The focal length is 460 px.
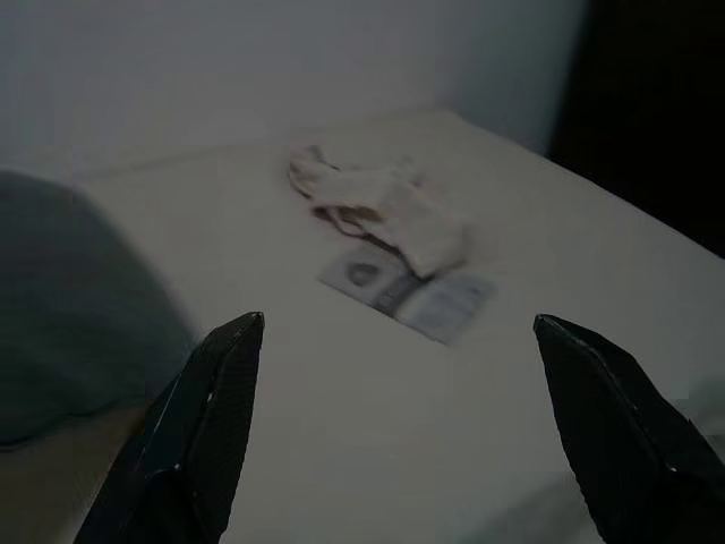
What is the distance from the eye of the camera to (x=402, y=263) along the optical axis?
2.158ft

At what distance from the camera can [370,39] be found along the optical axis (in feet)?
3.172

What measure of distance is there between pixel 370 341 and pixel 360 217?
0.228 meters

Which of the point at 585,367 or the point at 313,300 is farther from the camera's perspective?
the point at 313,300

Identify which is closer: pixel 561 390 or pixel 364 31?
pixel 561 390

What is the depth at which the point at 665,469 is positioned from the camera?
6.5 cm

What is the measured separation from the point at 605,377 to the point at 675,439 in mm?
15

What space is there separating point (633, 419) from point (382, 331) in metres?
0.484

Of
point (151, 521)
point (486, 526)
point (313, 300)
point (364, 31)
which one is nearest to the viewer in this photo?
point (151, 521)

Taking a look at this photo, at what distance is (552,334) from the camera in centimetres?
10.5

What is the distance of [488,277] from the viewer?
642 millimetres

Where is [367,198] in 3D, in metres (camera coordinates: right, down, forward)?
(0.007, -0.098, 0.678)

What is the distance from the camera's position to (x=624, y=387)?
0.079 meters

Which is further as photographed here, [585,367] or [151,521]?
[585,367]

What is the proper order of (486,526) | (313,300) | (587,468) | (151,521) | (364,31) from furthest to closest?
(364,31), (313,300), (486,526), (587,468), (151,521)

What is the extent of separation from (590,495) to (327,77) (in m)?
0.998

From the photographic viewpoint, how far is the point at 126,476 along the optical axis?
65mm

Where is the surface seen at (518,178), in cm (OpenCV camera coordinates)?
(29.8, -16.6, 87.9)

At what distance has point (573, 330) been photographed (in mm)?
100

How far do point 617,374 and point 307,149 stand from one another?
2.657 feet

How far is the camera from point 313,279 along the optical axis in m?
0.627

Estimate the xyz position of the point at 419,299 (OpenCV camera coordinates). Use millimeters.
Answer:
(74, 45, 599)

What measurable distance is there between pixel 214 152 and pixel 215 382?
0.940 m
